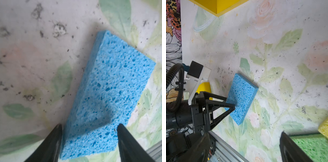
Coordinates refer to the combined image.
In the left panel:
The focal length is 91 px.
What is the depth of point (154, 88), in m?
0.147
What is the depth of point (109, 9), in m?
0.079
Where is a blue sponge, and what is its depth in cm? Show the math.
Location: (109, 86)
Opposite edges: (89, 154), (128, 44)
Size in pixels = √((128 - 89)² + (154 - 44)²) = 117 px
Physical size ≈ 11.6 cm
Depth = focal length · physical size / size in pixels = 91 · 11.6 / 117 = 9.0 cm
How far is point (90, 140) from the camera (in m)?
0.097
